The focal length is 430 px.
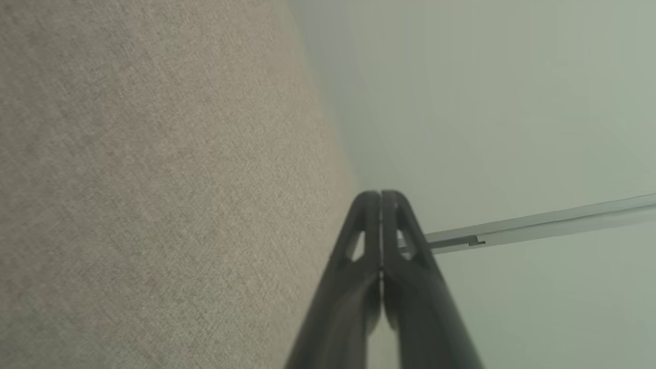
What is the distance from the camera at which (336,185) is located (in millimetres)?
441

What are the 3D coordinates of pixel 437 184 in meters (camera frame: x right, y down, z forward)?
(0.228, 0.001, 0.871)

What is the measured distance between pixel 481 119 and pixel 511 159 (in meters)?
0.111

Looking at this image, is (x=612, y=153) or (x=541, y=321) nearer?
(x=612, y=153)

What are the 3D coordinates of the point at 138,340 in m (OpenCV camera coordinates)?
(-0.079, 0.066, 0.193)

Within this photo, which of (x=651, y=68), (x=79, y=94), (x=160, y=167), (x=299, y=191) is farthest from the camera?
(x=651, y=68)

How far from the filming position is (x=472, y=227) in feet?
3.032

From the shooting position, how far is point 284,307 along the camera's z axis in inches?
11.70

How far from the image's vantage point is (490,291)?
3.282 feet

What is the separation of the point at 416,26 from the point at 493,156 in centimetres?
29.8

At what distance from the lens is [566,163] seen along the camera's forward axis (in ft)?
2.631

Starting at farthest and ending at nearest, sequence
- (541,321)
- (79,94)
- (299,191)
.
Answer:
(541,321), (299,191), (79,94)

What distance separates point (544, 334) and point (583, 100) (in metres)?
0.631

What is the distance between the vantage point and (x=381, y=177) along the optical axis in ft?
2.872

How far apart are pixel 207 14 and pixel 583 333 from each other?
1.142 metres

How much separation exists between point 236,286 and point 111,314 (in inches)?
3.11

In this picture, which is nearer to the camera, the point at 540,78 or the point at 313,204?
the point at 313,204

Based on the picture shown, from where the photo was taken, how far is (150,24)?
0.754ft

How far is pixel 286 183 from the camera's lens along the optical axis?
33.3cm

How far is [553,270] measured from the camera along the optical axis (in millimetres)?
939

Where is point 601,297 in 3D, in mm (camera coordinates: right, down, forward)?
(651, 273, 952)

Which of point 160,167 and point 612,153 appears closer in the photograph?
point 160,167

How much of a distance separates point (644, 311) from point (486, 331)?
382 millimetres
